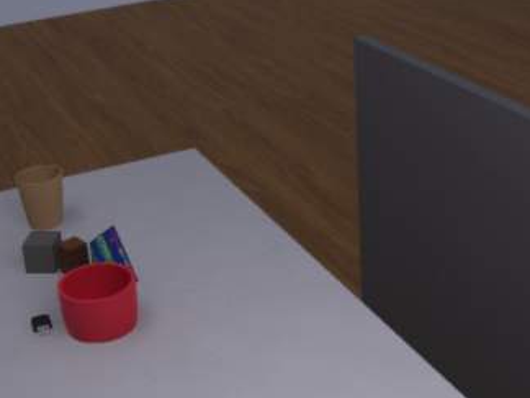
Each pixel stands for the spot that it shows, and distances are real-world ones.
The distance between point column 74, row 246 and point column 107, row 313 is 0.14 m.
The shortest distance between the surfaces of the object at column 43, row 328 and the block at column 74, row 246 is 0.08 m.
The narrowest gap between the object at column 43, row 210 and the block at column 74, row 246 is 0.10 m.
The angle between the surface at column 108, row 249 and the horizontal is 69 degrees.
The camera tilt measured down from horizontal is 25 degrees.
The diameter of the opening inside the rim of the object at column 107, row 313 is 0.07 m.
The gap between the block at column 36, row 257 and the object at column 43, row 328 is 0.09 m.
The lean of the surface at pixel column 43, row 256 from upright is 0 degrees.
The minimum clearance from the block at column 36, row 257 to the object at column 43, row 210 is 0.07 m.
